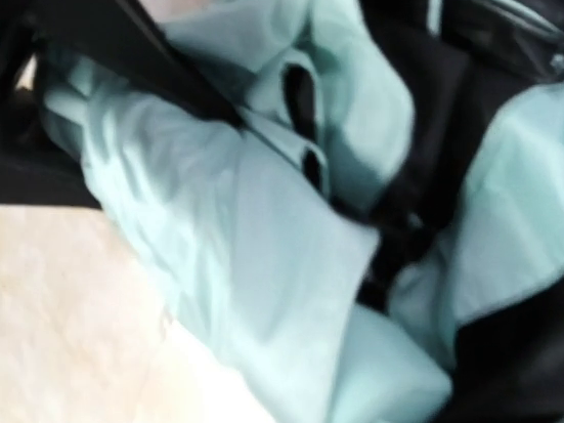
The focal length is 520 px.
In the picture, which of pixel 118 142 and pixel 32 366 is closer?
pixel 118 142

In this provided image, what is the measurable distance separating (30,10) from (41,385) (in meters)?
0.164

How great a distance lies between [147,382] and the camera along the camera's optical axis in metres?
0.189

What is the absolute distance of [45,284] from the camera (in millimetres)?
225

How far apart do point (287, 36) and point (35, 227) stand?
0.532 ft

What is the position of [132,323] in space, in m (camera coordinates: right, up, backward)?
(-0.059, -0.044, -0.199)

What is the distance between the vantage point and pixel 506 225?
12.4cm

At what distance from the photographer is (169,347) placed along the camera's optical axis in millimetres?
189

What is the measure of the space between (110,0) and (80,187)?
6.1 centimetres

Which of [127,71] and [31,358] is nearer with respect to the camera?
[127,71]

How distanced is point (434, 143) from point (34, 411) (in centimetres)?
20.0

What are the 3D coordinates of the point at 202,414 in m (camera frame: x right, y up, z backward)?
(-0.028, -0.072, -0.177)

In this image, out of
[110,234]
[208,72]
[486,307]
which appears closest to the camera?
[486,307]

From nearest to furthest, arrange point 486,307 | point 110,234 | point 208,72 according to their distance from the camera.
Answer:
point 486,307, point 208,72, point 110,234

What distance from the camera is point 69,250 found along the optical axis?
0.223 metres

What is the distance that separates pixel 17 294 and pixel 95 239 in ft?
0.183

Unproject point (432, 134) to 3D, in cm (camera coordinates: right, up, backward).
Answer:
(4.0, 2.0, -13.5)

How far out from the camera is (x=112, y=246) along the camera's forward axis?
0.213 m

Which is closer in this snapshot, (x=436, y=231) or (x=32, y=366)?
(x=436, y=231)

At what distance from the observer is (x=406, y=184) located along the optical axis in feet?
0.445

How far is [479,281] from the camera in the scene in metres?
0.122

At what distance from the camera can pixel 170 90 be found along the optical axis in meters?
0.138

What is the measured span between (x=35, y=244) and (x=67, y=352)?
57mm
